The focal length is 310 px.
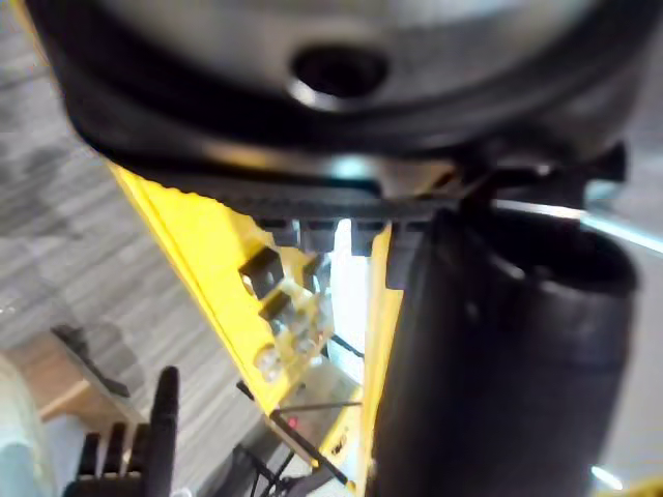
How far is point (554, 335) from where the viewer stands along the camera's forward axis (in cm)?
4.1

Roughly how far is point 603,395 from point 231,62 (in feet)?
0.229

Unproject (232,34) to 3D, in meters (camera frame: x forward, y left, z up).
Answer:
(0.039, 0.014, 0.029)

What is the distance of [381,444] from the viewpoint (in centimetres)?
6.3

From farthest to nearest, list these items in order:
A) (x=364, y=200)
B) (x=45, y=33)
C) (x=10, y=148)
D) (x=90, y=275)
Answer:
(x=90, y=275)
(x=10, y=148)
(x=364, y=200)
(x=45, y=33)

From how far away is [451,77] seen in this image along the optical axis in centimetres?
4.4

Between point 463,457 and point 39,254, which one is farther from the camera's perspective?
point 39,254

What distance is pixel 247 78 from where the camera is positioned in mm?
44

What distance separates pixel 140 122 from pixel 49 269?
98.8cm

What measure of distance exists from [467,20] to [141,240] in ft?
3.415

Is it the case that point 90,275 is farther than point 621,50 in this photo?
Yes

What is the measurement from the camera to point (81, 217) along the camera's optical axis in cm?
75.7

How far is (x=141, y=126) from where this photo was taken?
0.148 feet

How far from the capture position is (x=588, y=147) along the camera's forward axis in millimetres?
52

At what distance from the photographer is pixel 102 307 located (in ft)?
2.906

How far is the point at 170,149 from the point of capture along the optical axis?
0.151ft

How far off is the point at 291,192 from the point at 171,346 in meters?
1.358

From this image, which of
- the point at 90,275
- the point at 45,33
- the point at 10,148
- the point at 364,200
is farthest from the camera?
the point at 90,275

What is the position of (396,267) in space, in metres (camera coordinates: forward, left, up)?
(0.098, -0.016, -0.001)

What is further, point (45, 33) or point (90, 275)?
point (90, 275)

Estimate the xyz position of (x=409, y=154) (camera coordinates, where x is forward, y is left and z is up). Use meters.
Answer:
(0.053, -0.011, 0.019)

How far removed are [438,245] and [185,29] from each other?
45 mm
